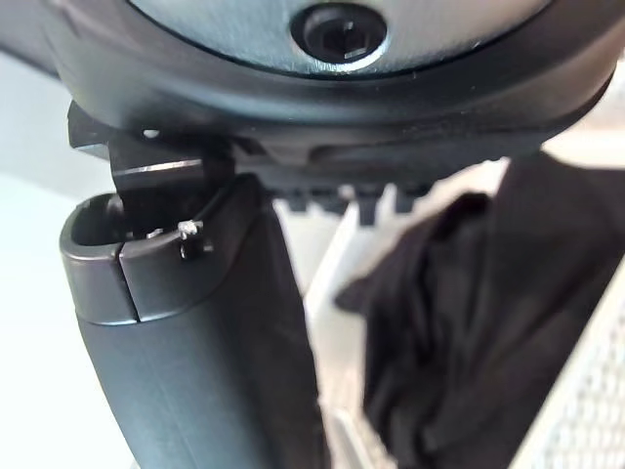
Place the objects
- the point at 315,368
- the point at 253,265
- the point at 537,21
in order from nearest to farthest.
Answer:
the point at 537,21, the point at 253,265, the point at 315,368

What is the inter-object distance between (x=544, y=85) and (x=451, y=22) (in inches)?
0.88

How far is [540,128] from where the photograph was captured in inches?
2.39

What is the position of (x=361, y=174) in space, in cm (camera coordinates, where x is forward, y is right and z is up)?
(7.3, 1.1, 1.6)

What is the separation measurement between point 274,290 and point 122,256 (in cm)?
3.1

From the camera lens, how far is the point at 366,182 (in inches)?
3.04

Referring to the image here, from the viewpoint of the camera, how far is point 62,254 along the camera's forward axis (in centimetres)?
5.3

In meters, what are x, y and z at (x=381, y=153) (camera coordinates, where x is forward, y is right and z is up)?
(0.065, 0.014, 0.019)

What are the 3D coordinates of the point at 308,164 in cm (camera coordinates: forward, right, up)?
(6.8, -0.2, 1.7)

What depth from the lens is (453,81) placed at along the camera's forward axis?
0.048 metres

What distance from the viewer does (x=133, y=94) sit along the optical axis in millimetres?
49

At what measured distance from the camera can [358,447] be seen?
0.272 metres

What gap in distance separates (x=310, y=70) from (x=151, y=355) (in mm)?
56

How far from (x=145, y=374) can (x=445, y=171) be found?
7.8cm

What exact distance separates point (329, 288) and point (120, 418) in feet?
0.955

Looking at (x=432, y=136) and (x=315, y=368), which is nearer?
(x=432, y=136)

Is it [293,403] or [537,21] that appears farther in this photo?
[293,403]

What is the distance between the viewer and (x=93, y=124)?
61 millimetres

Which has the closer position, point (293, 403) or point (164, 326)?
point (164, 326)

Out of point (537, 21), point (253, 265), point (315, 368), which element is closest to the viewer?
point (537, 21)

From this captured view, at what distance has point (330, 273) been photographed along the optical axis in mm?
341

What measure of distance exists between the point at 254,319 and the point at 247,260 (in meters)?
0.013

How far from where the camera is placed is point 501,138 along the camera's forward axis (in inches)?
2.45
